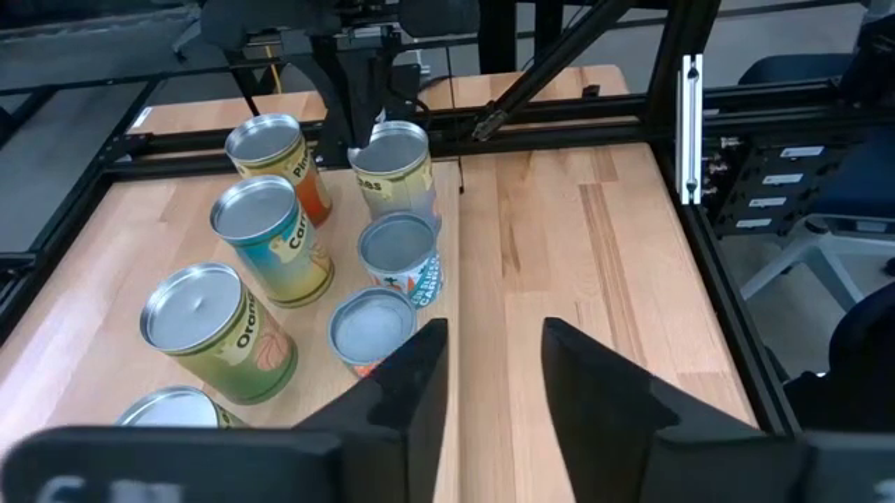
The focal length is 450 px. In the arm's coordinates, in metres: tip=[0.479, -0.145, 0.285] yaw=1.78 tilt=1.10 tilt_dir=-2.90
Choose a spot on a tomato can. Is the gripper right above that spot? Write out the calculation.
Tomato can: at (266, 146)
Where the gripper would land: below the picture
Error right in the picture ~ -0.183 m
Error up in the picture ~ 0.282 m
Picture right, in the arm's axes = (cos(yaw), sin(yaw)) = (cos(1.78), sin(1.78)) = (-0.208, 0.978)
Picture up, in the arm's axes = (-sin(yaw), cos(yaw)) = (-0.978, -0.208)
Move = error right * picture right + error up * picture up = -0.183 * (-0.208, 0.978) + 0.282 * (-0.978, -0.208) = (-0.238, -0.238) m
New position = tip + move = (0.479, -0.145) + (-0.238, -0.238) = (0.241, -0.383) m
Distance to move = sqrt((-0.238)**2 + (-0.238)**2) = 0.337 m
Lined up (within 0.02 m)? 0.337 >= 0.02, so no
